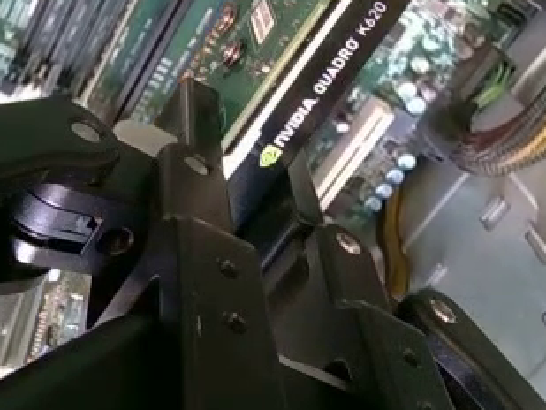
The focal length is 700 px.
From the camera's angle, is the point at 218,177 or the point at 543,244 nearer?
the point at 218,177

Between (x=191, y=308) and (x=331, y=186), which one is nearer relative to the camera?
(x=191, y=308)

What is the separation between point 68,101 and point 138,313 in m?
0.04

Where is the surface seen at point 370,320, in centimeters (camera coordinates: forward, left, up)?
(10.0, -1.3, -1.6)

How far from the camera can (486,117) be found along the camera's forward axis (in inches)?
11.10

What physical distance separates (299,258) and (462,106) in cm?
16.9

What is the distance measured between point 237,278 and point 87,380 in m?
0.03

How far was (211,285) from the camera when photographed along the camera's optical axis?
8.7 cm

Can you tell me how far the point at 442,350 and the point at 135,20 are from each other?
21.9cm

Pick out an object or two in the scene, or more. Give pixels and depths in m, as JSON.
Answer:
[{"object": "gpu", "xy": [320, 34], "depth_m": 0.129}]

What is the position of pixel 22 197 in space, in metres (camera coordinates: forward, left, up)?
(0.097, 0.036, 0.001)

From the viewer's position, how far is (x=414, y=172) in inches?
13.54

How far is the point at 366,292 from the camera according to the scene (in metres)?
0.12

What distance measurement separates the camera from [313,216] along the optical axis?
0.14 meters

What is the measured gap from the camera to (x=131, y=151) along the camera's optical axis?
0.12 meters

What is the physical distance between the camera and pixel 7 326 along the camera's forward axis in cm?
26.9

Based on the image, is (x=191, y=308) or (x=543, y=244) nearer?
(x=191, y=308)

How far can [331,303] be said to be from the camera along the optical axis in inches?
4.31
